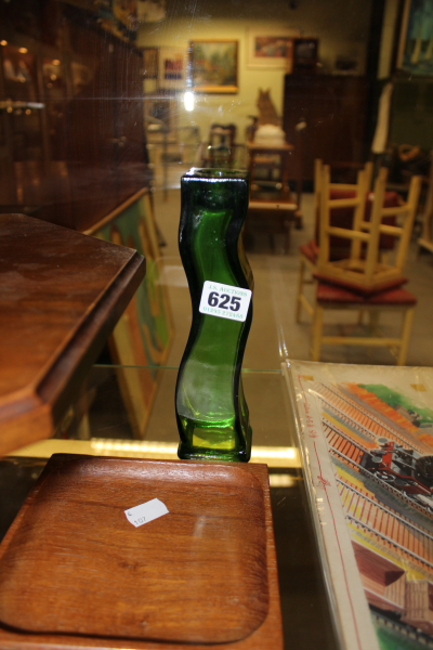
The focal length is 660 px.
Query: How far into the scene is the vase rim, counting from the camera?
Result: ~54.9 centimeters
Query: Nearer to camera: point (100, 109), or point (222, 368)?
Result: point (222, 368)
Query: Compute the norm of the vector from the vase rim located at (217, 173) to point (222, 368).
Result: ~17.1 centimeters
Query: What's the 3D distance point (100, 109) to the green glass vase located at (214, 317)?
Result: ~31.3 centimeters
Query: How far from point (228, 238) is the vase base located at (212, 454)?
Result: ~20.0 centimeters
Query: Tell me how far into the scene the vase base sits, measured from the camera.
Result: ~60.4 centimeters
